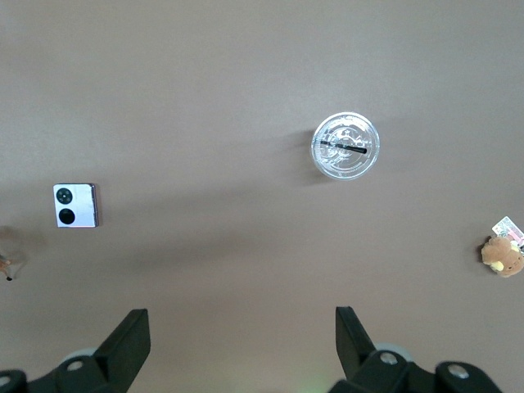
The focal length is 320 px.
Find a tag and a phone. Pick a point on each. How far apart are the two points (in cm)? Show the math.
Tag: at (504, 228), depth: about 61.2 cm
Phone: at (75, 198), depth: about 60.5 cm
Gap across the image: about 83.4 cm
Depth gap = 61.2 - 60.5 = 0.7 cm
Total distance = sqrt(gap across the image^2 + depth gap^2) = sqrt(83.4^2 + 0.7^2) = 83.4 cm
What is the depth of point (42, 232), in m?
0.635
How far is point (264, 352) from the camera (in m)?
0.673
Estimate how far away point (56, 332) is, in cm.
67.4
